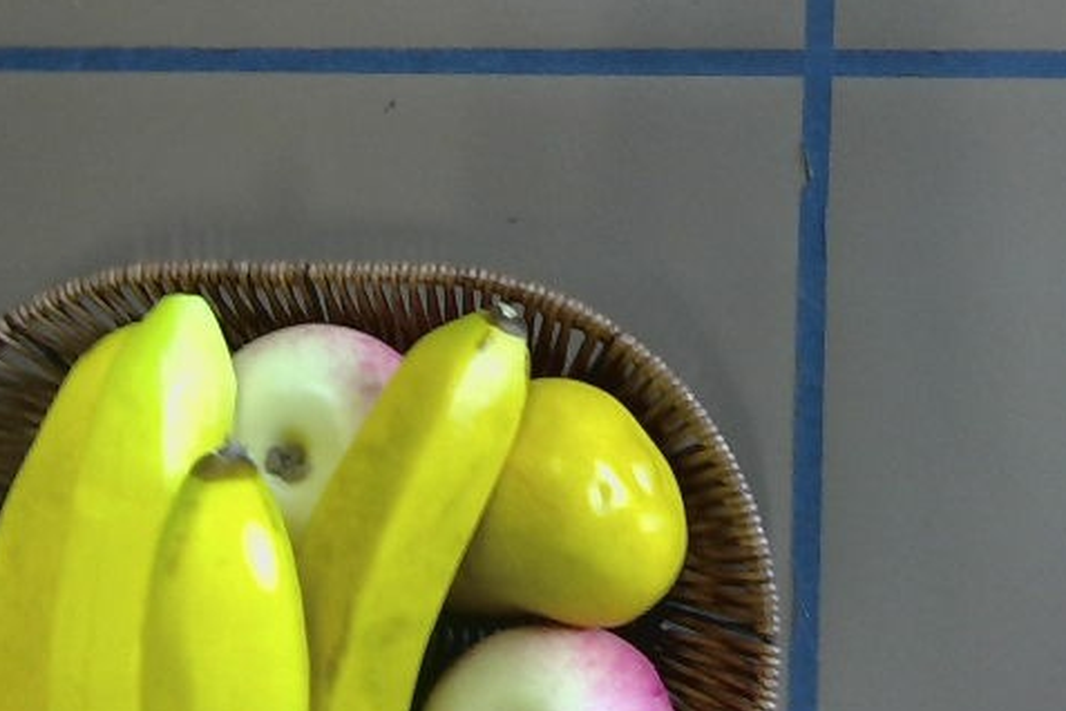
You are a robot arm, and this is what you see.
[INFO] the round yellow fruit seen at (577,546) aperture needed: 0.062 m
[INFO] the banana seen at (226,642) depth from viewpoint: 0.241 m
